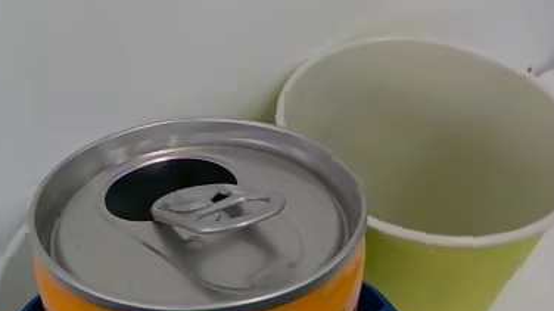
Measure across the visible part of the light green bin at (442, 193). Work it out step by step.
Real size ≈ 20.3 cm
Edge pixels: (360, 39), (517, 269)
Apparent size = √((517 − 360)² + (269 − 39)²) = 278 px
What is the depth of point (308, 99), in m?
0.457
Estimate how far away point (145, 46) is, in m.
0.361
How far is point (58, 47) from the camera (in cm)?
32.7
